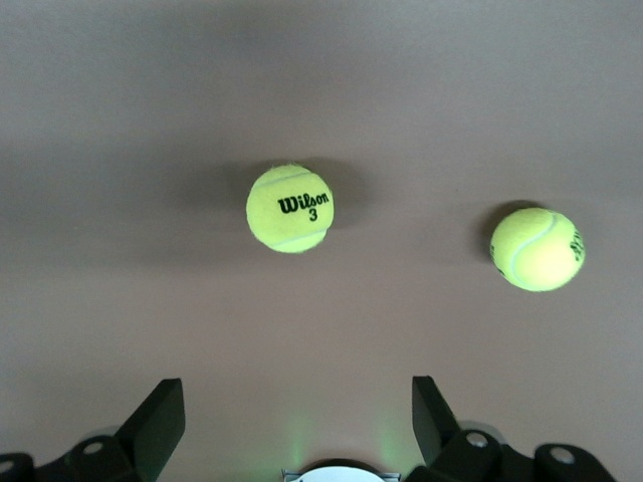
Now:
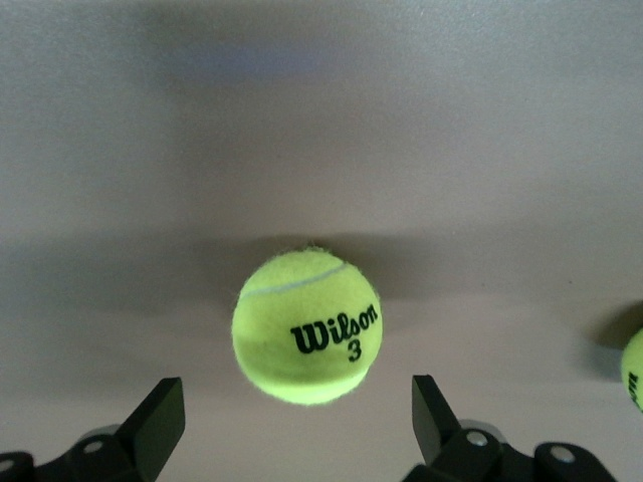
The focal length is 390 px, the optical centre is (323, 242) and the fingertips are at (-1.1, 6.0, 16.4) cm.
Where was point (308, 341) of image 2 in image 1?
[287, 206]
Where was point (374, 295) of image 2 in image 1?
[328, 190]
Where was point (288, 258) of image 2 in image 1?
[278, 168]
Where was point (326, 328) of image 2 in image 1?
[296, 200]
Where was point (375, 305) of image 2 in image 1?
[327, 195]
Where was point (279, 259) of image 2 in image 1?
[273, 169]
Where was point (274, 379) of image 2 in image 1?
[267, 230]
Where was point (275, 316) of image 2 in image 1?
[269, 195]
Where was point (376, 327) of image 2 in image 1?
[327, 206]
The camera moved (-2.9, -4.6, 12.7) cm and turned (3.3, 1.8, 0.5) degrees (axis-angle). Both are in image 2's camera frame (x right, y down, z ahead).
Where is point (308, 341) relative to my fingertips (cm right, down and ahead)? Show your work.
Same point in image 1: (287, 206)
Lens distortion: small
Corrected for the turn = (287, 206) rotated by (-3.3, -1.8, -0.5) degrees = (275, 229)
Disparity in y = 229 - 341 = -112 px
Pixels from centre = 229 - 242 = -13 px
Depth = (focal length * move down - pixels from centre * move ahead) / disparity = (390 * (-4.6) - (-13) * 12.7) / (-112) = (-1794 - (-165.1)) / (-112) = -1628.9 / (-112) = 14.5 cm
Right of the camera = (x - centre x) * depth / focal length = (308 - 323) * 14.5 / 390 = -0.6 cm
Down from the camera = (y - centre y) * depth / focal length = (341 - 242) * 14.5 / 390 = 3.7 cm
Offset = (right, down, depth) - fingertips = (-0.6, 3.7, 14.5) - (-1.1, 6.0, 16.4) = (0.5, -2.3, -1.9) cm
Is that point where the fingertips would close? no
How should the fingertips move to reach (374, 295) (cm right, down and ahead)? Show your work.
Same point in image 1: (328, 190)
Lens distortion: small
Corrected for the turn = (328, 190) rotated by (-3.3, -1.8, -0.5) degrees = (315, 213)
Disparity in y = 213 - 295 = -82 px
Pixels from centre = 213 - 242 = -29 px
Depth = (focal length * move down - pixels from centre * move ahead) / disparity = (390 * (-4.6) - (-29) * 12.7) / (-82) = (-1794 - (-368.3)) / (-82) = -1425.7 / (-82) = 17.4 cm
Right of the camera = (x - centre x) * depth / focal length = (374 - 323) * 17.4 / 390 = 2.3 cm
Down from the camera = (y - centre y) * depth / focal length = (295 - 242) * 17.4 / 390 = 2.4 cm
Offset = (right, down, depth) - fingertips = (2.3, 2.4, 17.4) - (-1.1, 6.0, 16.4) = (3.4, -3.6, 1.0) cm
Is that point where the fingertips would close? no
